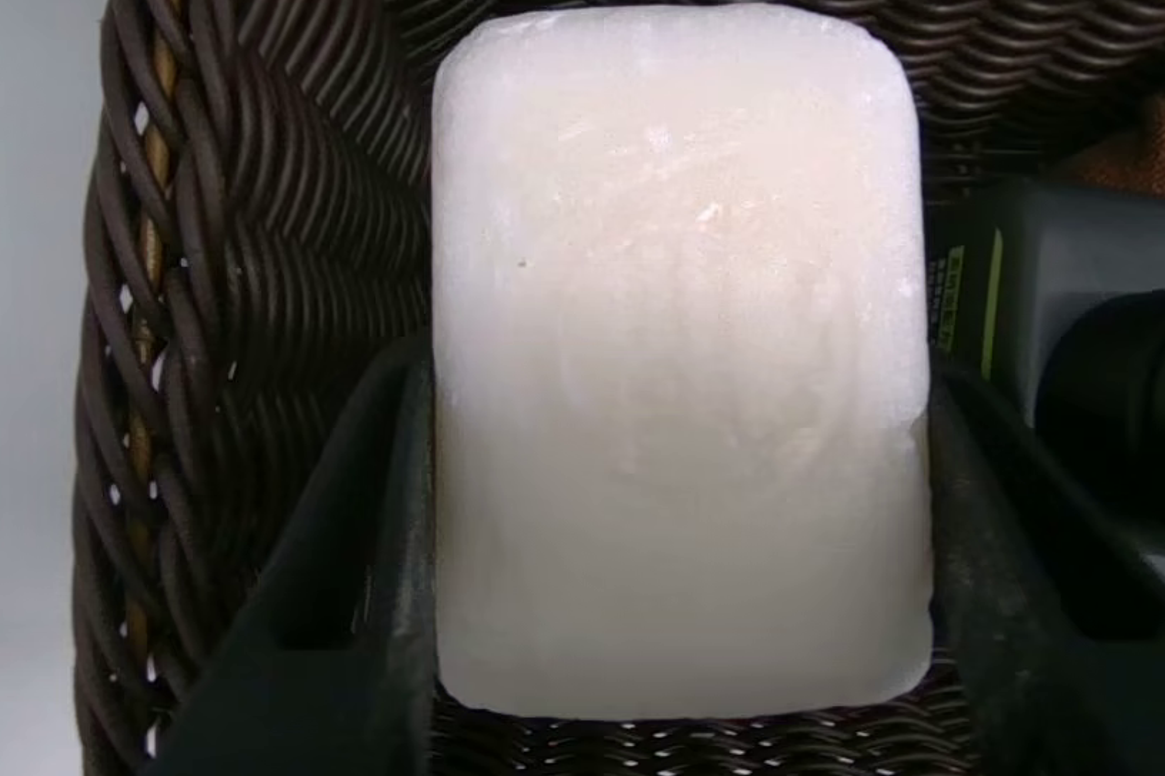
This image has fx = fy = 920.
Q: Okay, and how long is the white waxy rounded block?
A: I'd say 8.9cm.
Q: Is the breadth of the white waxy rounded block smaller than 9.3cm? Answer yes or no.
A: Yes
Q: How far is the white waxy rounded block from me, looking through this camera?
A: Depth: 11.2cm.
